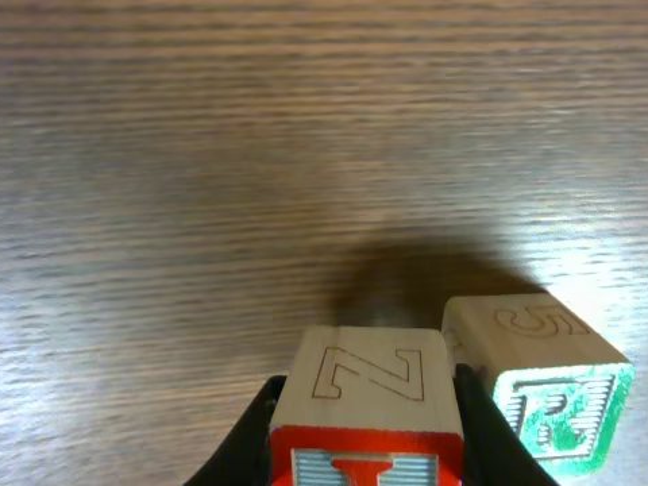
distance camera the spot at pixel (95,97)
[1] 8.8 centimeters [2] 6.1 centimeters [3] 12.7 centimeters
1
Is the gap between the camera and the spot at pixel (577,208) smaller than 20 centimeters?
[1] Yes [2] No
1
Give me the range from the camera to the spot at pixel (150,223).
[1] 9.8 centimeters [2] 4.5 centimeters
1
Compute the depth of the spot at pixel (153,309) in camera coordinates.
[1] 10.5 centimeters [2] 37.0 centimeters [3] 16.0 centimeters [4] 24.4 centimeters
1
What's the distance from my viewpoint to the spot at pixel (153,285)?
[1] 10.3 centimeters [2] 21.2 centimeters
1
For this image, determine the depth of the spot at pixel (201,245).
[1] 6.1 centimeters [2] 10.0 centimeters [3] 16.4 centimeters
2
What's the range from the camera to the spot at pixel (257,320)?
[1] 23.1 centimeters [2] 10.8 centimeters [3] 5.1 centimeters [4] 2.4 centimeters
2
